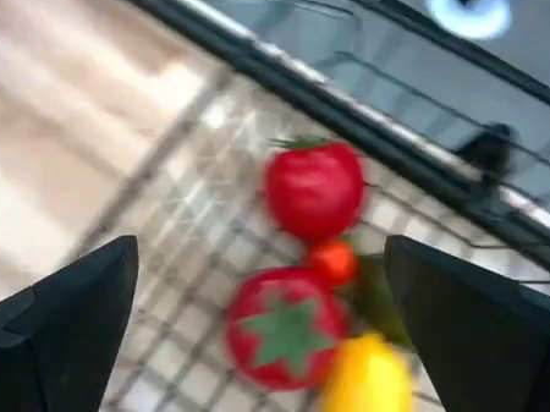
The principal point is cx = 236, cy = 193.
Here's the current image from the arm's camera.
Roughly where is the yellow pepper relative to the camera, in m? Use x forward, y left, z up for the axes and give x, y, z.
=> (0.212, -0.075, -0.102)
